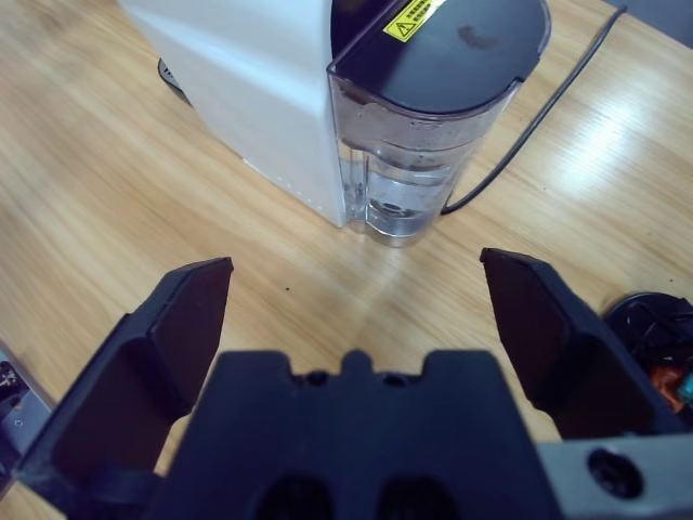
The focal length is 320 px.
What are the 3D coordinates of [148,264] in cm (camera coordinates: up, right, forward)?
(0.9, -19.1, 29.6)

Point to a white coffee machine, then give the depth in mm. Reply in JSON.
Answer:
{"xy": [250, 76], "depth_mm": 174}

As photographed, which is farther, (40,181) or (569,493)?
(40,181)

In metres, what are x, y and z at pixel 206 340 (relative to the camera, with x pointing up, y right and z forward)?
(-0.020, -0.045, 0.097)

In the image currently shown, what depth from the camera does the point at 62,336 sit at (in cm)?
28.0

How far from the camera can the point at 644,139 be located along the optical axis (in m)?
0.317

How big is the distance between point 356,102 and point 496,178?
217mm

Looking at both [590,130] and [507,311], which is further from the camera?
[590,130]

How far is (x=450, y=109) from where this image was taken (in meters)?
0.131

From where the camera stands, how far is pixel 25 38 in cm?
38.2

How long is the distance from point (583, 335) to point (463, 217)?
0.245 m

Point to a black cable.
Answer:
(544, 111)

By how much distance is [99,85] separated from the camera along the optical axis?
35.6 cm

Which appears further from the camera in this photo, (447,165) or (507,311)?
(447,165)

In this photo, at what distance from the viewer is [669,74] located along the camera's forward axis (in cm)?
33.8

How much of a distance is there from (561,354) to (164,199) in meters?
0.348

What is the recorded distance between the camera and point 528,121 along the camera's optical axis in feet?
1.070

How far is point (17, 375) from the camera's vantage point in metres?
0.259

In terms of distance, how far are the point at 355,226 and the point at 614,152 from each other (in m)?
0.269
